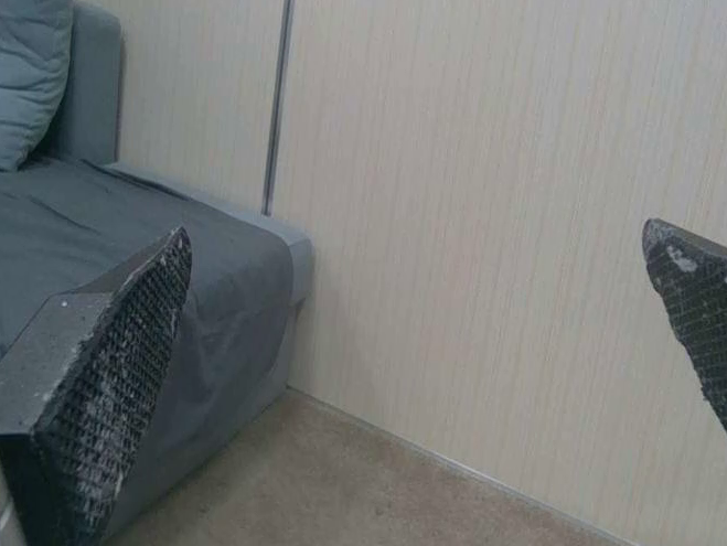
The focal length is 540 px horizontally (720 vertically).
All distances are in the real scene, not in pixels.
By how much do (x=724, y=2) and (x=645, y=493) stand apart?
0.651 metres

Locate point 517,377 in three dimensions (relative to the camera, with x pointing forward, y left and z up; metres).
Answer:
(1.051, -0.300, -0.152)

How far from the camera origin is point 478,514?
3.331 ft

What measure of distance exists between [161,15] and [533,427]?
1.067 metres

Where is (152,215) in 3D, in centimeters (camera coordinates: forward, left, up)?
(100.6, 39.4, 8.1)

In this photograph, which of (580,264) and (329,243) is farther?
(329,243)

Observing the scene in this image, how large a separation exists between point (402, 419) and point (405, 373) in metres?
0.080

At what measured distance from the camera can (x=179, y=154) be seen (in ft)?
4.197

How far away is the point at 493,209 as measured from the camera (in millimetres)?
1015

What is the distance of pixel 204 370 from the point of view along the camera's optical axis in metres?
0.861

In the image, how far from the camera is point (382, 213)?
110.3 cm

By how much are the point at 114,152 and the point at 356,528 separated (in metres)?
0.918

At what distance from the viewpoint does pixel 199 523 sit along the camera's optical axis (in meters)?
0.860

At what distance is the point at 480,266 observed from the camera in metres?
1.043

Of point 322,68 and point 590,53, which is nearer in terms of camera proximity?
point 590,53

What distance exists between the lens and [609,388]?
989 millimetres

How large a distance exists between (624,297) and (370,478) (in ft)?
1.735

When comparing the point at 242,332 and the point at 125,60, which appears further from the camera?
the point at 125,60

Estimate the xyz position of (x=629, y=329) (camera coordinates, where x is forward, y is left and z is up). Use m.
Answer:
(0.958, -0.475, -0.075)

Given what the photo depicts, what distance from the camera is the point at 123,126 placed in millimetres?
1333

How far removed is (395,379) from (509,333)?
9.96 inches
